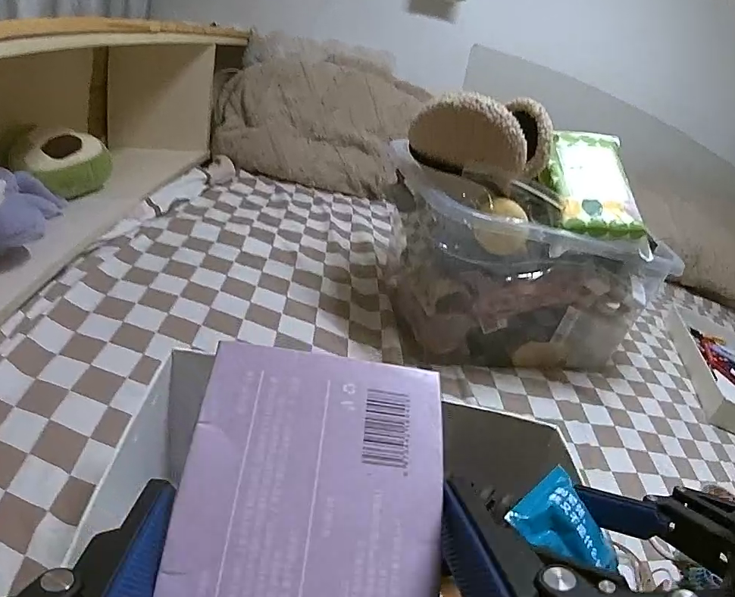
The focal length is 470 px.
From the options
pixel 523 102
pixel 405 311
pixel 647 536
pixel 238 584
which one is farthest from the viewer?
pixel 405 311

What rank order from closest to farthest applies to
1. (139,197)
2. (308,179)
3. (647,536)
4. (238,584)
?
(238,584) → (647,536) → (139,197) → (308,179)

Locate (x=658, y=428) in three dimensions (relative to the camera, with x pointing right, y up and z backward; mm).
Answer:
(396, -154, -518)

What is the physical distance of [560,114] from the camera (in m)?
1.181

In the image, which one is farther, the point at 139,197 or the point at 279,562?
the point at 139,197

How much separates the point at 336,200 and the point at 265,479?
84.2 centimetres

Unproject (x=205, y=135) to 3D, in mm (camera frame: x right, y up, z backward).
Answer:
(-331, 358, -913)

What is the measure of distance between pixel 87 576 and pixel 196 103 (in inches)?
38.79

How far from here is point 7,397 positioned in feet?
0.972

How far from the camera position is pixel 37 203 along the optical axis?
0.458 meters

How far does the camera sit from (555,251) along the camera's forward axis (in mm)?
483

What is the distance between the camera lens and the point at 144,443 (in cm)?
21.6

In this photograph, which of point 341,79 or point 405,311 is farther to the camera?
point 341,79

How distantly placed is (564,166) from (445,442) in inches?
14.69

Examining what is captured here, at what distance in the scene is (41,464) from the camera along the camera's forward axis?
0.851ft

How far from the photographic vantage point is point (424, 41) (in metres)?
1.112

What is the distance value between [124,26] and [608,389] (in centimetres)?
79.9

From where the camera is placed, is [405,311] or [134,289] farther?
[405,311]

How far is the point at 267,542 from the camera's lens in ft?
0.296

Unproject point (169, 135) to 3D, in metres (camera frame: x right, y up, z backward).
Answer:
(-0.413, 0.367, -0.905)

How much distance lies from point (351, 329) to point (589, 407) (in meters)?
0.315

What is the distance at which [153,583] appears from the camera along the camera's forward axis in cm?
7.8

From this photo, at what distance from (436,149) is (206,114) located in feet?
2.042
